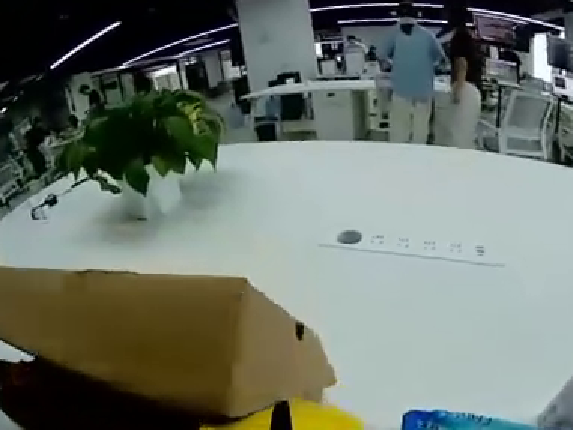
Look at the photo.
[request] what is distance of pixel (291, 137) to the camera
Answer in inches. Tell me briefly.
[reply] By my estimate, pixel (291, 137) is 163.6 inches from the camera.
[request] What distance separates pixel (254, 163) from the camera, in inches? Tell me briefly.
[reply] The z-distance from the camera to pixel (254, 163) is 36.2 inches.
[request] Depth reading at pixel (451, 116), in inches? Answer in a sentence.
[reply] Relative to the camera, pixel (451, 116) sits at a depth of 97.3 inches.
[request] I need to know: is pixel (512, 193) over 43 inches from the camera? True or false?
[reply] False
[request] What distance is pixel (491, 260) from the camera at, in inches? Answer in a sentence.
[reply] Relative to the camera, pixel (491, 260) sits at a depth of 15.6 inches.
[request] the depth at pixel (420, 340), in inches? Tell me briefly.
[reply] The distance between the lens and pixel (420, 340) is 11.8 inches.
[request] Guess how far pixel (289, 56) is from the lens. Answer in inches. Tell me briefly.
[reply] Pixel (289, 56) lies at roughly 200.9 inches from the camera.
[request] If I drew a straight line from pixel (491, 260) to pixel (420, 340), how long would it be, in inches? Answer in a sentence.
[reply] A string stretched from pixel (491, 260) to pixel (420, 340) would measure 7.8 inches.
